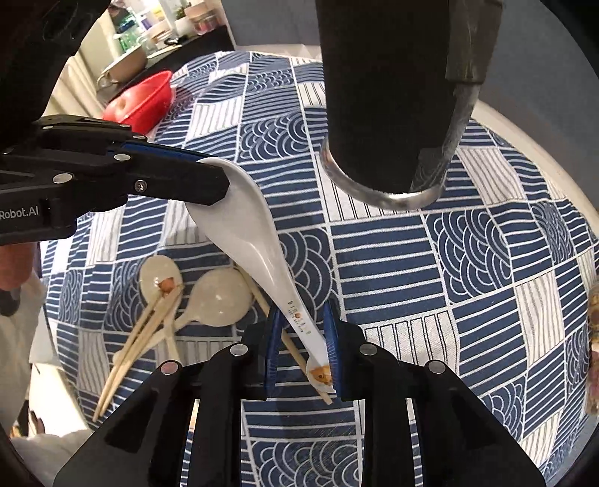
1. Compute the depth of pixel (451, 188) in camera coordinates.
About 16.5 cm
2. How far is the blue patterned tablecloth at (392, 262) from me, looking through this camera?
About 15.0 cm
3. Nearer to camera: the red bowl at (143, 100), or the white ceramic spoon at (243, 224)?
The white ceramic spoon
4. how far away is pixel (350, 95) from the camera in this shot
About 10.6 cm
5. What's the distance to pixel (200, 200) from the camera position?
About 9.4 cm
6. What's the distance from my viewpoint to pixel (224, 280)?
About 15.2 cm
